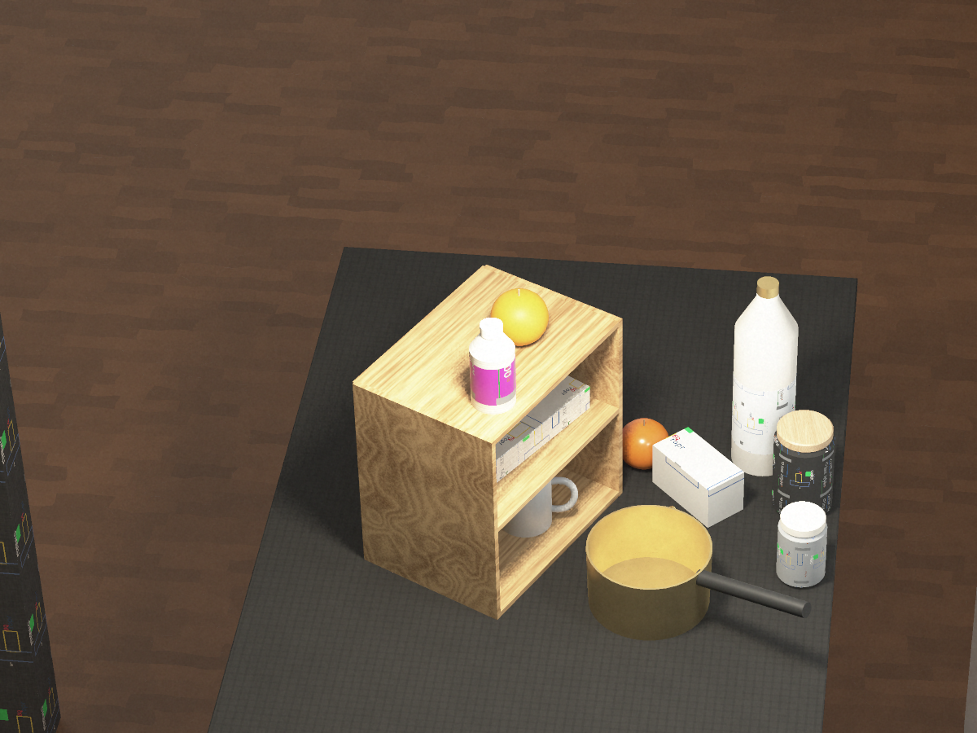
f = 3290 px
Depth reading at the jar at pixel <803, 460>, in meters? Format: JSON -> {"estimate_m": 4.51}
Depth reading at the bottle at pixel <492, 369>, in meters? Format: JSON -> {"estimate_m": 4.25}
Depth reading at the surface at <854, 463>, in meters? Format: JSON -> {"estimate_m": 6.13}
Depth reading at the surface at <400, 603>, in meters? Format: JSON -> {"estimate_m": 4.48}
